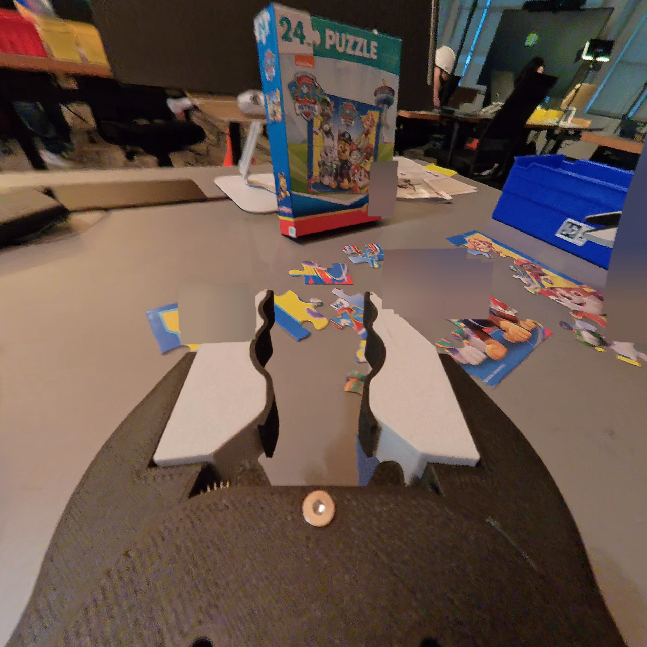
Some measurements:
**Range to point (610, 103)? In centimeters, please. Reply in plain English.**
From the viewpoint of this photo, point (610, 103) is 448.7 cm away.

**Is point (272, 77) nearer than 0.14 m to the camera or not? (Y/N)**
N

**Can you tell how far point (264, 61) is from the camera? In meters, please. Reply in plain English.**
Along the camera's viewing axis, point (264, 61) is 0.286 m out.

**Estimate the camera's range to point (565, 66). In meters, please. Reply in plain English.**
In camera coordinates, point (565, 66) has a depth of 4.004 m.

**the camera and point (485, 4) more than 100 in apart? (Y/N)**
Y

